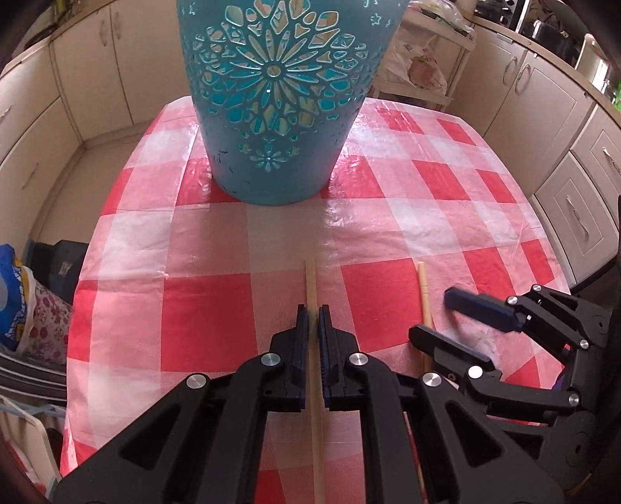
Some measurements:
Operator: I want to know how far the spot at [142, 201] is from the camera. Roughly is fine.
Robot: 6 inches
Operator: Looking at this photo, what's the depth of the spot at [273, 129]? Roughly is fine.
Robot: 4 inches
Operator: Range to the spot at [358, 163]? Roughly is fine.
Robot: 8 inches
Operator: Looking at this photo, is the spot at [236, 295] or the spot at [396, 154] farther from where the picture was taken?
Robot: the spot at [396, 154]
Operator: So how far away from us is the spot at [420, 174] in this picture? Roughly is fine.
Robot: 8 inches
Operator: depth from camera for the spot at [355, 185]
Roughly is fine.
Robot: 8 inches
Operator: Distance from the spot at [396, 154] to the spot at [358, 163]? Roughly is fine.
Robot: 2 inches
